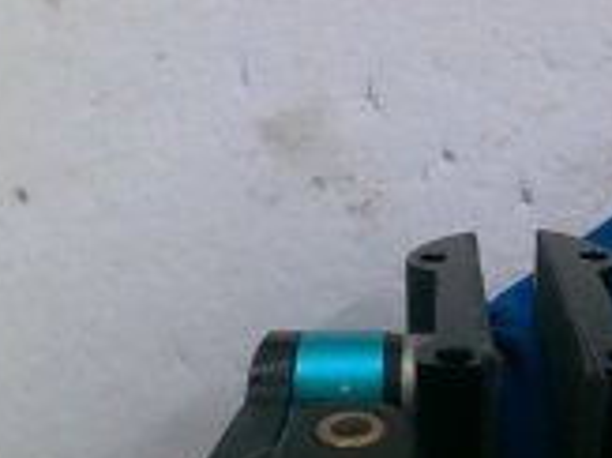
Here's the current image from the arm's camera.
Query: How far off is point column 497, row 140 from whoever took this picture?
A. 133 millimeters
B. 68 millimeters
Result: A
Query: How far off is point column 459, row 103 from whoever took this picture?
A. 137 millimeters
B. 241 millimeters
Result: A
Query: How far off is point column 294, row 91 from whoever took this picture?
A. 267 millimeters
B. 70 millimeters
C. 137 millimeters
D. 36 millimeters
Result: C
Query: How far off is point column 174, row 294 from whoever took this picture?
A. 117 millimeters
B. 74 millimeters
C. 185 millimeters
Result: A
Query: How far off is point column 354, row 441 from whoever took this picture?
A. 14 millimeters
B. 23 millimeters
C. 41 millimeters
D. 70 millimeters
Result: D
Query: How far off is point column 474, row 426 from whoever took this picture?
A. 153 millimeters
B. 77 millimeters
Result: B
